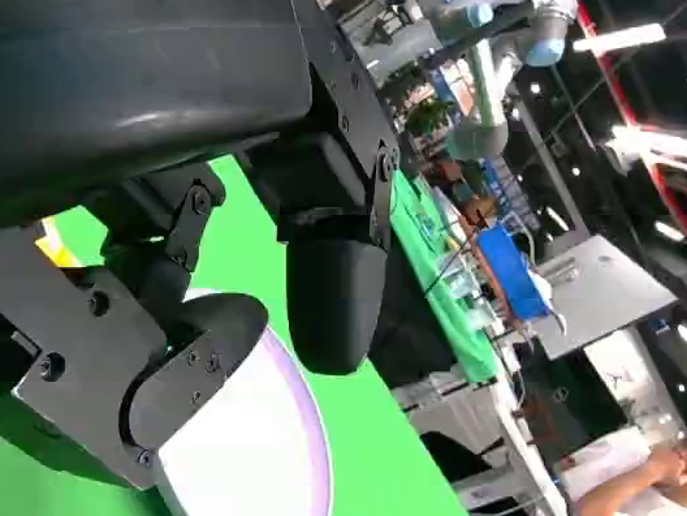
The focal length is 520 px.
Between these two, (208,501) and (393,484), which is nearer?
(208,501)

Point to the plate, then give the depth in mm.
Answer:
(250, 471), 353 mm

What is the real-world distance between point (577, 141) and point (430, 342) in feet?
14.105

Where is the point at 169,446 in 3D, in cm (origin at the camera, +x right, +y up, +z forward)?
(-10.2, -11.1, 29.7)

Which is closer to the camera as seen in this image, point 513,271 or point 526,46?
point 513,271

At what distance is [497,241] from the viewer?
1.242 meters

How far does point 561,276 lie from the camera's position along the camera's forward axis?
5.339 feet

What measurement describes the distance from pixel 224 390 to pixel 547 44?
164.5 centimetres

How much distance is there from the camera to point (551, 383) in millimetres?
1496

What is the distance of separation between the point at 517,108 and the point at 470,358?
4.138m

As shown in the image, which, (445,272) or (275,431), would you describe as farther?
(445,272)

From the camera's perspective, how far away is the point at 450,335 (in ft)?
3.682

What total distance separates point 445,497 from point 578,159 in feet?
15.458

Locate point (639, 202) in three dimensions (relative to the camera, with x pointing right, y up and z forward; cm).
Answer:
(267.7, 50.3, 472.5)

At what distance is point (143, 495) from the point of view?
0.871ft

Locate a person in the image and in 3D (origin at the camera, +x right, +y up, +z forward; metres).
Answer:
[652,499], at (0.858, -0.675, 1.445)

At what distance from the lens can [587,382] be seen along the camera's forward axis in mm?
1484

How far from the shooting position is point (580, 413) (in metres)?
1.467

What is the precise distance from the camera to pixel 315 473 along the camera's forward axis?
41.2 centimetres
